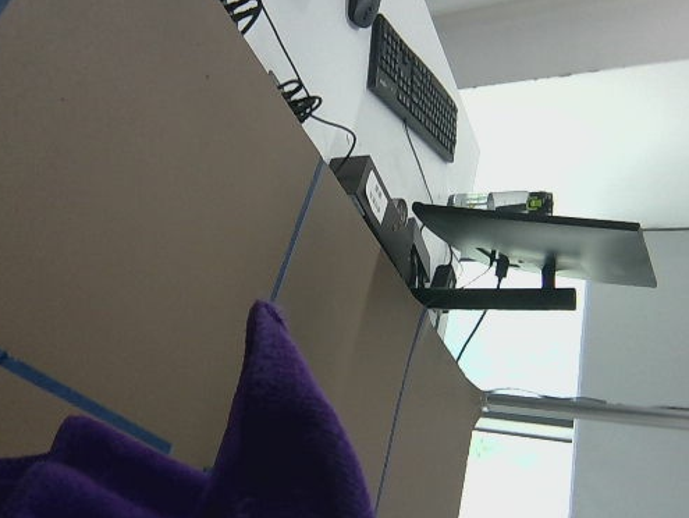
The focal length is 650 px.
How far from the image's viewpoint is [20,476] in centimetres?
19.0

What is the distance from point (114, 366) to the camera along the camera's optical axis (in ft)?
1.73

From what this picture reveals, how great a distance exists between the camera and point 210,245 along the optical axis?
0.64m

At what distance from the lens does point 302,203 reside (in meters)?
0.79

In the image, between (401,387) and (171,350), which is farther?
(401,387)

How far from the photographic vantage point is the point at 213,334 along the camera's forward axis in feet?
2.10

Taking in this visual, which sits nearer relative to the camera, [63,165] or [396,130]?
[63,165]

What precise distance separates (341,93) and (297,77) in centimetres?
15.1

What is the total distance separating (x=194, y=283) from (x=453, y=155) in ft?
3.44

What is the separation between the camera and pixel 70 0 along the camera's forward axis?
0.49 meters

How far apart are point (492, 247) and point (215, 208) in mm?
609

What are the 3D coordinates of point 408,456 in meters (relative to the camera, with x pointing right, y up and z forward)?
(0.106, -0.329, 1.089)

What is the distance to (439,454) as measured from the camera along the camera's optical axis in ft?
4.01

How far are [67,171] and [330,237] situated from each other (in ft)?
1.37

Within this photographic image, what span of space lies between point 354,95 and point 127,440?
0.98 m

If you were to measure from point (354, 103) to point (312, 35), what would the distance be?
16.1 cm

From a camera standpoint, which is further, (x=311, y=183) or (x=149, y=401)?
(x=311, y=183)

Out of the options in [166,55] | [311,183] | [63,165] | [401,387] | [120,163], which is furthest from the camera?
[401,387]

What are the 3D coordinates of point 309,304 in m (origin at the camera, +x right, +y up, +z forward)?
(-0.044, -0.056, 0.806)

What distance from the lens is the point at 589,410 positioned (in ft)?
4.63

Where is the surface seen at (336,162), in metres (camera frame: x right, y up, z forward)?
(-0.014, 0.155, 1.037)

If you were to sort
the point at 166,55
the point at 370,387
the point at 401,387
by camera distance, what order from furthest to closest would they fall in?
the point at 401,387 > the point at 370,387 > the point at 166,55

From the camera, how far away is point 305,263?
31.31 inches
